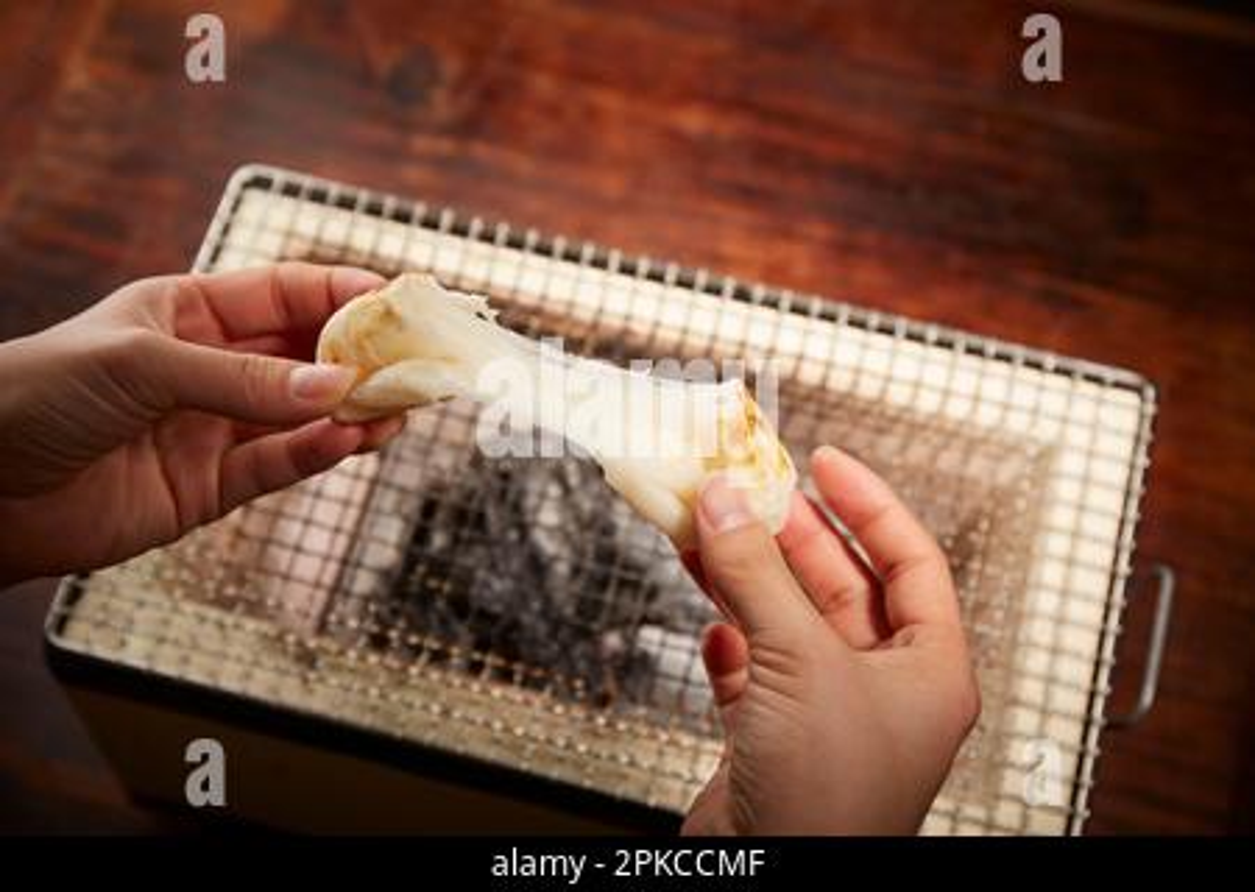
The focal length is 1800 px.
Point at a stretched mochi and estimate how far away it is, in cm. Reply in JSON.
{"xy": [559, 402], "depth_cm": 43.8}
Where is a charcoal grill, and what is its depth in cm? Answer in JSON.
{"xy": [575, 592], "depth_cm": 52.8}
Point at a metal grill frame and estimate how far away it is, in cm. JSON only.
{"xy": [751, 299], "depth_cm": 49.4}
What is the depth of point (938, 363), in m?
0.489
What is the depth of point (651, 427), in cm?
43.3
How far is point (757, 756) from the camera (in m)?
0.396
